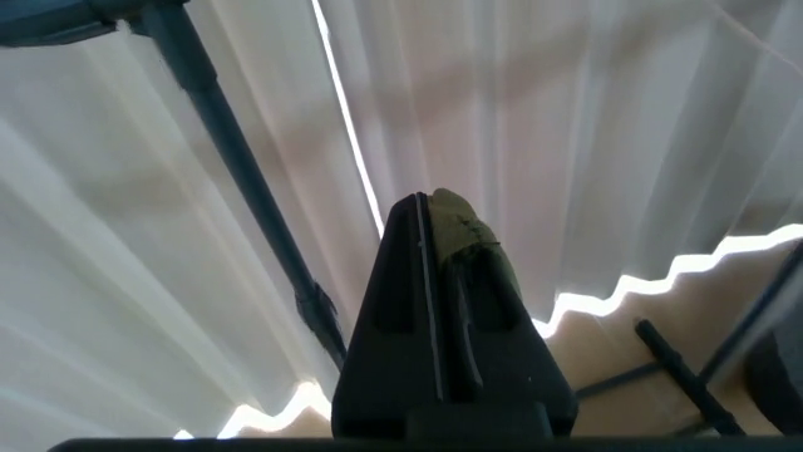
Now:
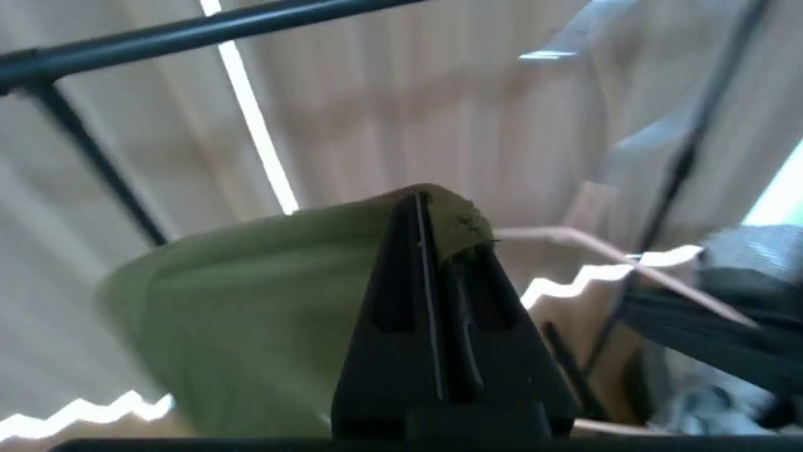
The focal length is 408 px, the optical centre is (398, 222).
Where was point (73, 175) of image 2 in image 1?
[130, 185]
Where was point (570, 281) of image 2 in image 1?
[664, 276]
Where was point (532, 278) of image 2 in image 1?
[622, 274]
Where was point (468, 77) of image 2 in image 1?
[588, 36]
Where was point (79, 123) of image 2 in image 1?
[204, 72]
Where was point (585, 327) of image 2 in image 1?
[692, 324]
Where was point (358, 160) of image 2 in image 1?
[455, 146]
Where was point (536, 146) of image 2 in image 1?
[649, 118]
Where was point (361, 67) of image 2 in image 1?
[471, 28]
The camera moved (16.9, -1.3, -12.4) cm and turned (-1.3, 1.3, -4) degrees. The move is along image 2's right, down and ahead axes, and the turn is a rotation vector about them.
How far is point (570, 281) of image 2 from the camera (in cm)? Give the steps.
Same point in image 1: (664, 276)
Lens distortion: small
With the camera's turn undone = (664, 276) rotated by (1.3, -1.3, 4) degrees = (646, 284)
Disparity in x = 646 - 570 = 76 px
Pixels from centre = 646 - 398 = 248 px
Depth = (focal length * move right - pixels from centre * move ahead) / disparity = (408 * 16.9 - 248 * (-12.4)) / 76 = (6895.2 - (-3075.2)) / 76 = 9970.4 / 76 = 131.2 cm
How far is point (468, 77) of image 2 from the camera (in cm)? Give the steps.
Same point in image 1: (588, 36)
Lens distortion: small
With the camera's turn undone = (588, 36) rotated by (1.3, -1.3, 4) degrees = (591, 40)
Disparity in x = 591 - 468 = 123 px
Pixels from centre = 591 - 398 = 193 px
Depth = (focal length * move right - pixels from centre * move ahead) / disparity = (408 * 16.9 - 193 * (-12.4)) / 123 = (6895.2 - (-2393.2)) / 123 = 9288.4 / 123 = 75.5 cm
